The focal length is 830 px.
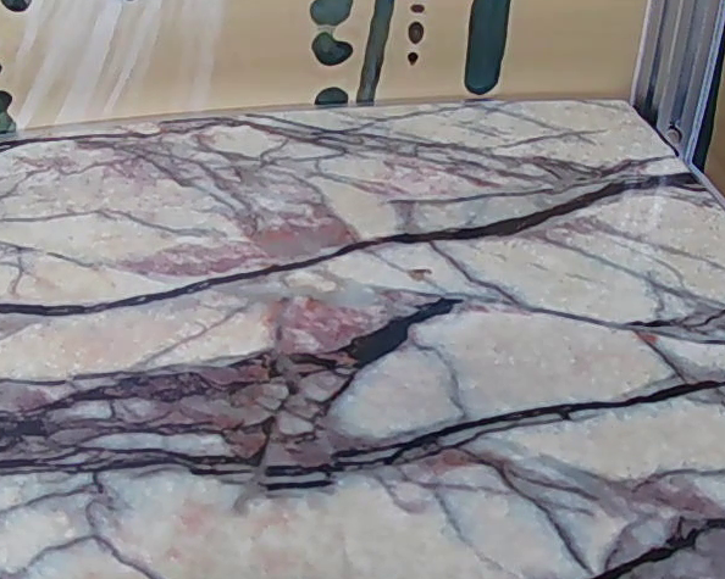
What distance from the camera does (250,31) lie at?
42.1 centimetres

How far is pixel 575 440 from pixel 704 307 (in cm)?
9.6

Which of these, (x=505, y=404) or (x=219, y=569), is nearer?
(x=219, y=569)

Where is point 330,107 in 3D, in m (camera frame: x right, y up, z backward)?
(-0.018, 0.102, -0.456)

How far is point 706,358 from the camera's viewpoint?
28.1 centimetres

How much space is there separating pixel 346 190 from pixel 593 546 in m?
0.19

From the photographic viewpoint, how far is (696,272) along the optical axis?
1.053 ft

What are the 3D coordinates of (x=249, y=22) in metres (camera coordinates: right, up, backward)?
(-0.058, 0.142, -0.417)

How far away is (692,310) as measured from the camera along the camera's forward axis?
30.2cm

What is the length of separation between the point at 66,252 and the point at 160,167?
0.07 m

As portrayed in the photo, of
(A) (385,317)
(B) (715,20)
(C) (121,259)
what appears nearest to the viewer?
(A) (385,317)

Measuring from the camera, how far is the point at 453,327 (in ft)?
0.95

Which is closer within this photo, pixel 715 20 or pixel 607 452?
pixel 607 452

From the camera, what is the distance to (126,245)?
0.32 metres

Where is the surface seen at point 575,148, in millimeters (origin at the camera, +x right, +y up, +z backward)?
(106, 70, -395)

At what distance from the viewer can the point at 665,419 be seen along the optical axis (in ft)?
0.84

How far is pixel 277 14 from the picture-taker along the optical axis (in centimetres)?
41.8

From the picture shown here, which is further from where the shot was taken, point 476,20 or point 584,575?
point 476,20

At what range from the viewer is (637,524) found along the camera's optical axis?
0.22 m

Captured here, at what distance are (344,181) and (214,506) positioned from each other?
177 mm

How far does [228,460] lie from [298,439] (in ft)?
0.07

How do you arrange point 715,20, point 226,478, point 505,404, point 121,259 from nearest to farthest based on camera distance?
point 226,478, point 505,404, point 121,259, point 715,20

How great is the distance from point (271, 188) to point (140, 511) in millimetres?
172
